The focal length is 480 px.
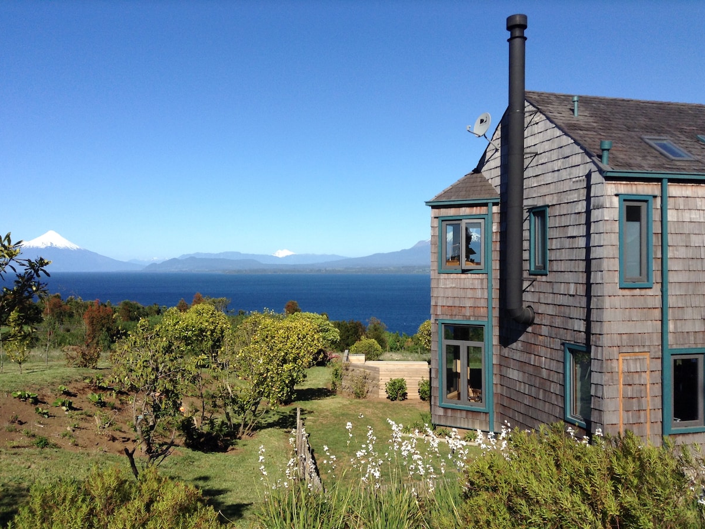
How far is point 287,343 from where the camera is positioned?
1587 cm

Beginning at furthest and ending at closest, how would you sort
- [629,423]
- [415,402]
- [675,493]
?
[415,402]
[629,423]
[675,493]

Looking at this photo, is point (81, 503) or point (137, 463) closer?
point (81, 503)

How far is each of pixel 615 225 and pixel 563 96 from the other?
15.9ft

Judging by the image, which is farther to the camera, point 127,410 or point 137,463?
point 127,410

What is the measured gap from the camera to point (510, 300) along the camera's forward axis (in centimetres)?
1123

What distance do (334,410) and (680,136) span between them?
13.6 m

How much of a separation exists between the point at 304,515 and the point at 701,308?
8.50m

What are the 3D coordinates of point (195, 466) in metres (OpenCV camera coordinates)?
(-3.71, 4.77, 11.41)

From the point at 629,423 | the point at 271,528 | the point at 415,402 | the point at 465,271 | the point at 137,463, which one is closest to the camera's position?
the point at 271,528

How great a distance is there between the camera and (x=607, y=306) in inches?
354

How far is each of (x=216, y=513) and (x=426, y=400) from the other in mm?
15128

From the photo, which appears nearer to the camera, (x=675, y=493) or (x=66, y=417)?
(x=675, y=493)

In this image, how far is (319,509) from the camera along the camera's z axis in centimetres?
574

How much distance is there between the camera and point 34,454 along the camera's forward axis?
32.7 ft

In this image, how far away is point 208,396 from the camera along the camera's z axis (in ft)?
54.7

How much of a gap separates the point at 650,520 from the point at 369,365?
672 inches

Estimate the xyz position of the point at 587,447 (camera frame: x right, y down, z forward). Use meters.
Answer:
(2.38, 1.86, 4.90)

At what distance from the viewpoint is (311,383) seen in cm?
2294

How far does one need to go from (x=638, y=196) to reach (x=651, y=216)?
0.46 meters

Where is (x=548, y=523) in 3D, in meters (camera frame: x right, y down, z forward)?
(1.74, 2.29, 4.27)

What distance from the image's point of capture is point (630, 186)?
9136mm

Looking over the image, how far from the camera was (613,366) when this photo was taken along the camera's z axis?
29.5 ft
